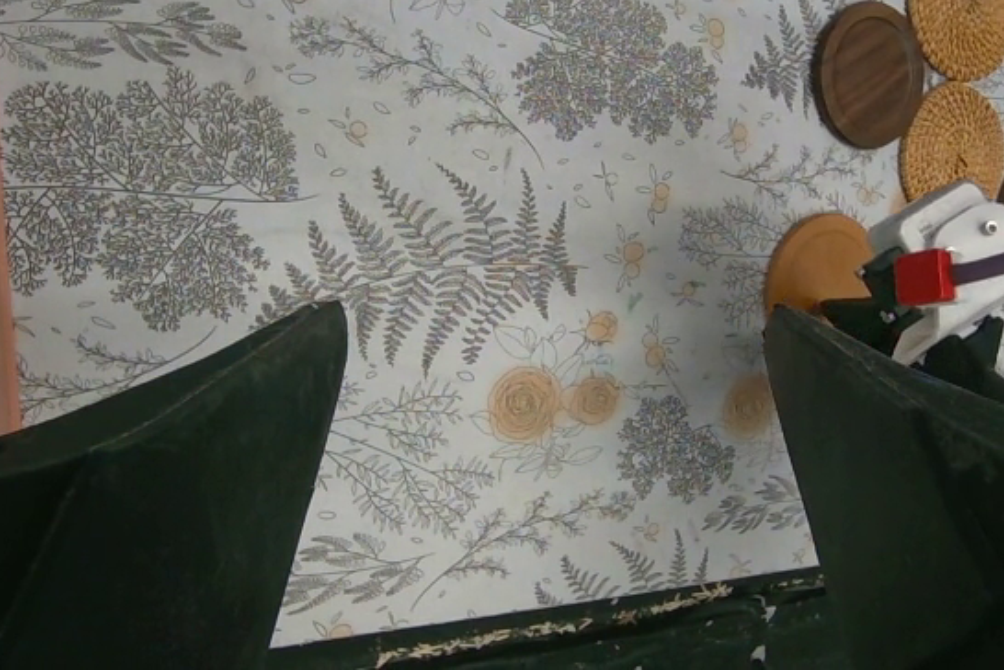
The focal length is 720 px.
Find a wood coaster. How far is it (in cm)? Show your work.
Position in the image: (874, 61)
Opposite edges: (871, 2), (871, 148)
Apparent size = 148 - 2 = 146 px
Real size ≈ 8.8 cm
Distance = focal length × real size / apparent size = 720 × 8.8 / 146 = 43.4 cm
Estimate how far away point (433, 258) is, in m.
0.345
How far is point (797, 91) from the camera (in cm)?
42.7
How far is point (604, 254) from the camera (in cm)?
38.3
